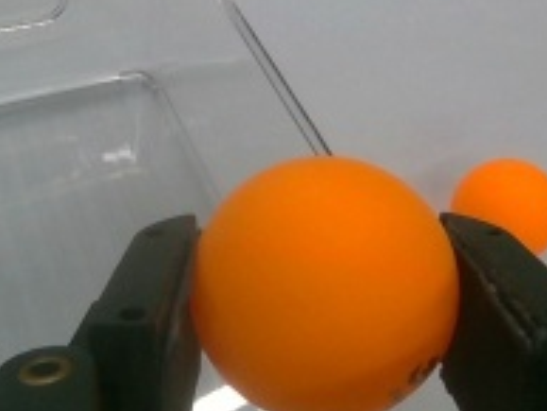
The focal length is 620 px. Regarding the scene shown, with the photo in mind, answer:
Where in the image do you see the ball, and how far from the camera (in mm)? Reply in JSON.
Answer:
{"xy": [324, 287], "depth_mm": 69}

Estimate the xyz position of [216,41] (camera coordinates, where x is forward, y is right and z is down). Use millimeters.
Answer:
(286, -26, -76)

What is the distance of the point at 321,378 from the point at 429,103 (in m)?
0.240

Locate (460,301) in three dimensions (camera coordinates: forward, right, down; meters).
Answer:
(0.081, 0.025, 0.013)

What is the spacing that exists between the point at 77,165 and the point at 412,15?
191 millimetres

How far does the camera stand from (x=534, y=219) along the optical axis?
0.218 m

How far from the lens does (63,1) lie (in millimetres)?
280

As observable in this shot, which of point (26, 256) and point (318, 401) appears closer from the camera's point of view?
point (318, 401)

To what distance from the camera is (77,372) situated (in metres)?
0.066

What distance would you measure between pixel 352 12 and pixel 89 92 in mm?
141

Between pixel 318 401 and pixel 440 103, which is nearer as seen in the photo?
pixel 318 401

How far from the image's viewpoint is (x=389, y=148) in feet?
0.884

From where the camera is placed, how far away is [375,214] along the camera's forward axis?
73 mm

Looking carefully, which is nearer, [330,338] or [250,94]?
[330,338]

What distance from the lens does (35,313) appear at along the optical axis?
19.9 cm

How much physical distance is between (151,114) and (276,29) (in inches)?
3.22

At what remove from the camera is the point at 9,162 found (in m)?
0.229

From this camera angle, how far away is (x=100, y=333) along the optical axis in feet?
0.222
